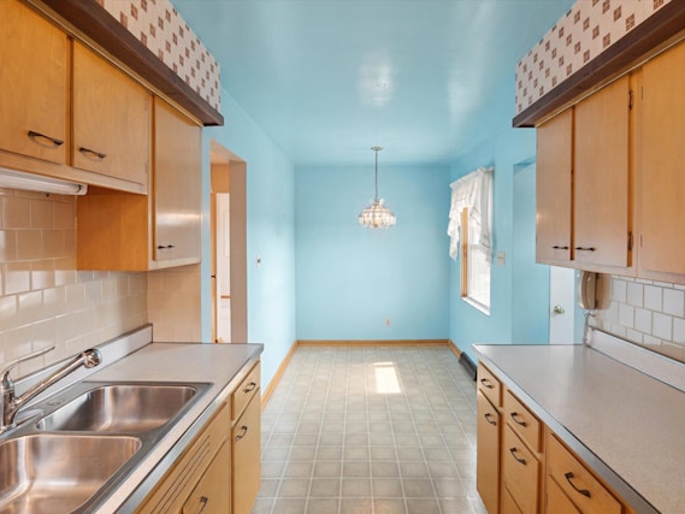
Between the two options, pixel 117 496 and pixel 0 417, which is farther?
pixel 0 417

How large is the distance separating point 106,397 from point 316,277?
4219 mm

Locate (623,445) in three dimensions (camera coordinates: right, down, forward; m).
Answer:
(0.80, 0.54, 1.14)

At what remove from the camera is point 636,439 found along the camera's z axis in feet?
3.83

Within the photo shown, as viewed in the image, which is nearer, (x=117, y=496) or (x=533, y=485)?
(x=117, y=496)

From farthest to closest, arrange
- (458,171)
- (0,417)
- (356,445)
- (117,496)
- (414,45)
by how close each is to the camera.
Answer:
1. (458,171)
2. (356,445)
3. (414,45)
4. (0,417)
5. (117,496)

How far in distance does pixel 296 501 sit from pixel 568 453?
5.47 feet

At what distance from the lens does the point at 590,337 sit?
211 cm

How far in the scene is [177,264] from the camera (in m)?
1.91

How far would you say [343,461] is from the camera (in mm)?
2741

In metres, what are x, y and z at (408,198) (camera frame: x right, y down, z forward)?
(0.94, -0.84, 5.71)

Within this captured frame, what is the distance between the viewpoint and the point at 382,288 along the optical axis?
5.80 meters

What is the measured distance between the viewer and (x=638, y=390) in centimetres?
153

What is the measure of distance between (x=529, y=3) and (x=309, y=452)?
9.62ft

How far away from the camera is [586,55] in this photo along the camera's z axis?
1599 mm

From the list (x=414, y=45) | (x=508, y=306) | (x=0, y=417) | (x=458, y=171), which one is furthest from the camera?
(x=458, y=171)

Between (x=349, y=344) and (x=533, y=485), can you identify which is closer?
(x=533, y=485)

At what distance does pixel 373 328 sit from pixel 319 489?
3.43 m

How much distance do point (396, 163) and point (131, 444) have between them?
4.83 metres

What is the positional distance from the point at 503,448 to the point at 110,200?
2023 mm

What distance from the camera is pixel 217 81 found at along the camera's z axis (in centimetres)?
236

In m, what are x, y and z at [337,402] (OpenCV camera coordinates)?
(-0.04, 1.35, 3.75)

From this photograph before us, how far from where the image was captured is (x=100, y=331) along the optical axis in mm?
1887
